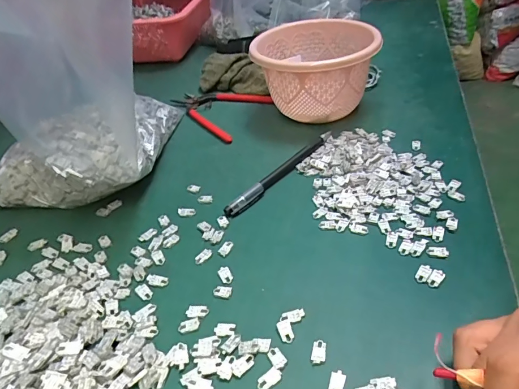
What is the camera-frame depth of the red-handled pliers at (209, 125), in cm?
50.5
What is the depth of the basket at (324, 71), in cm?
46.0
